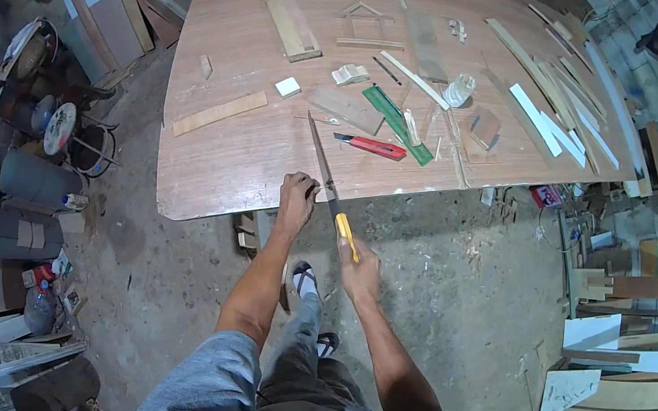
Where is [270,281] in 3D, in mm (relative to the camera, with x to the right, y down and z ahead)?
(-94, 120, 423)

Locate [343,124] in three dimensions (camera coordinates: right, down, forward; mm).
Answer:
(34, -201, 664)

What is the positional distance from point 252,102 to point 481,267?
4.756 ft

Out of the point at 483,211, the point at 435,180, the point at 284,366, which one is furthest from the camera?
the point at 483,211

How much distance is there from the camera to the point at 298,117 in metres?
0.663

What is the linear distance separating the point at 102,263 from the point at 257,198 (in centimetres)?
134.6

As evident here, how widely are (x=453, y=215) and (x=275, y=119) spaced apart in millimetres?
1196

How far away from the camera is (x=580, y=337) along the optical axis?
1.364m

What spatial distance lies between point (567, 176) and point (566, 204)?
1.253 m

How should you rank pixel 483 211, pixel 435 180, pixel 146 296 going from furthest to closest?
pixel 483 211, pixel 146 296, pixel 435 180

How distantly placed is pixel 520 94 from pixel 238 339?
1.034m

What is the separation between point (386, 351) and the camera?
15.21 inches

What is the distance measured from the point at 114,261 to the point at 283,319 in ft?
3.433

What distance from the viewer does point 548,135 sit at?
714 millimetres

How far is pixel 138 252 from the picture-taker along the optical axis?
1247 millimetres

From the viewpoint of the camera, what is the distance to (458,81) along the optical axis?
624 millimetres

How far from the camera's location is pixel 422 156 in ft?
2.176

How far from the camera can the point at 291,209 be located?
546 mm

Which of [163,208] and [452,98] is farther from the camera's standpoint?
[452,98]

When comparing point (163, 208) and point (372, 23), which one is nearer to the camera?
point (163, 208)

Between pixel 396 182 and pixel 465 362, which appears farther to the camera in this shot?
pixel 465 362

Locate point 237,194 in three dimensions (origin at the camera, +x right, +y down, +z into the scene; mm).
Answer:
(-212, -27, 620)

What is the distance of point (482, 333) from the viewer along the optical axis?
1347 millimetres
